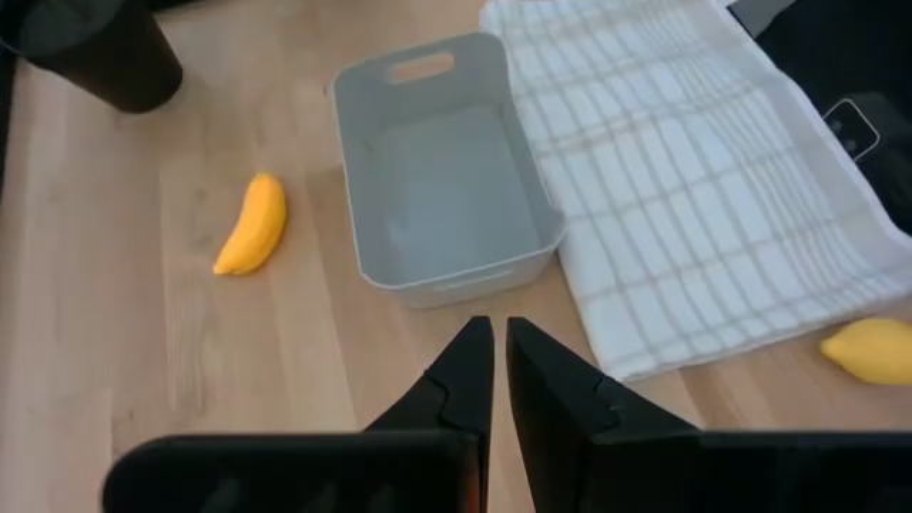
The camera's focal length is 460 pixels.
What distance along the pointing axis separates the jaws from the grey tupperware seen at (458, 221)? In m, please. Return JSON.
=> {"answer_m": 0.277}
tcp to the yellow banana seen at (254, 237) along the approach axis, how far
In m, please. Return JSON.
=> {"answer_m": 0.260}
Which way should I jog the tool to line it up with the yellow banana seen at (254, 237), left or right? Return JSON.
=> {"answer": "left"}
